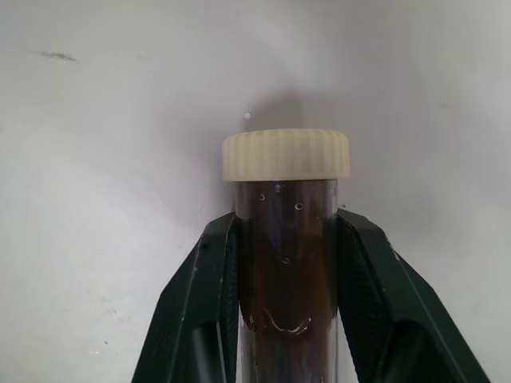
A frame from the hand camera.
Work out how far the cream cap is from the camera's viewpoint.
about 7.6 cm
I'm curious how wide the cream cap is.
about 1.2 cm
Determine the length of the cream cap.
about 3.3 cm
